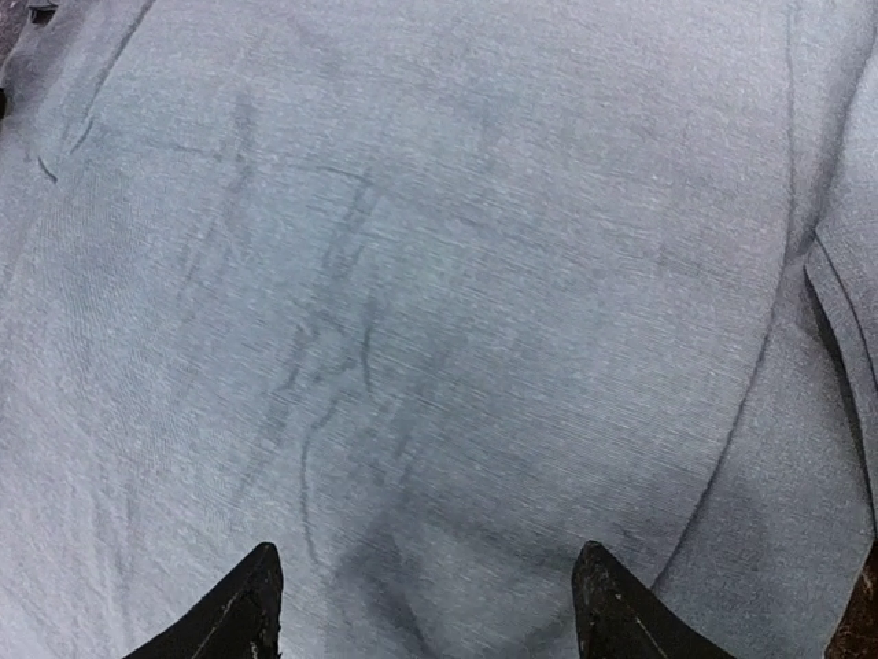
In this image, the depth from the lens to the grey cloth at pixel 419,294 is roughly 12.2 cm.
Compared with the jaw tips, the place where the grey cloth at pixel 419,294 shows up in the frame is higher.
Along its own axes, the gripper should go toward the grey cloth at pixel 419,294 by 0.3 cm left and 4.3 cm up.
